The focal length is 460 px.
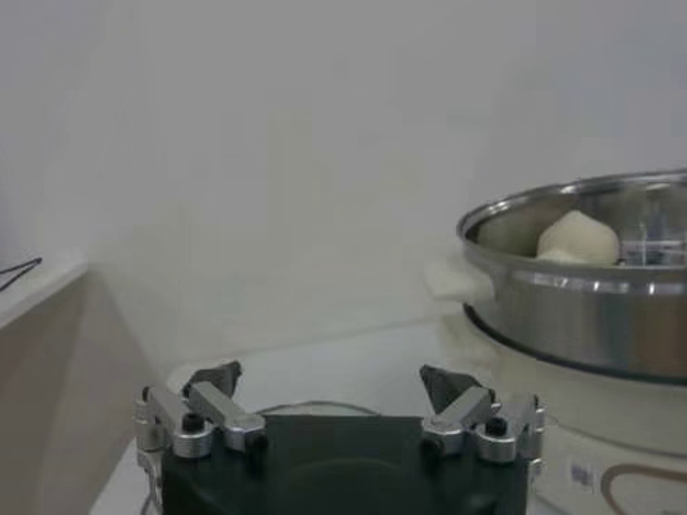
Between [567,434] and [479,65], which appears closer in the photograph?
[567,434]

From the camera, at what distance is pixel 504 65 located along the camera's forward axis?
63.7 cm

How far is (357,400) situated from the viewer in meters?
0.567

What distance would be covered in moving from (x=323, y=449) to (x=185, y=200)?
1.922 ft

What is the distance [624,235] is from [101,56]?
26.79 inches

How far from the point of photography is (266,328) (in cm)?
72.7

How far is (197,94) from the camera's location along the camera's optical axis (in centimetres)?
62.6

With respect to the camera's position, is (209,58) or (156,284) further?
(156,284)

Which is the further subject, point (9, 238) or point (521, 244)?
point (9, 238)

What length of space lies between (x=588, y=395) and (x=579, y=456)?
56mm

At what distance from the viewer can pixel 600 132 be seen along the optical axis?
2.207 feet

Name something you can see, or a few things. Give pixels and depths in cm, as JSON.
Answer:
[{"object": "steamer", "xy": [620, 315], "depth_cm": 28.6}]

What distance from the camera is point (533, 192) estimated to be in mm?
496

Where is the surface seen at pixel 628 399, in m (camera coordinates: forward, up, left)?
(0.300, -0.089, -0.179)

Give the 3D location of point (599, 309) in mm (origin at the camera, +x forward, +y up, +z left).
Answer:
(292, -32, -157)

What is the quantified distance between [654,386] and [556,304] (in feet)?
0.229

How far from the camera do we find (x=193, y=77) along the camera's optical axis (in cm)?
62.0

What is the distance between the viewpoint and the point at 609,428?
1.038 ft
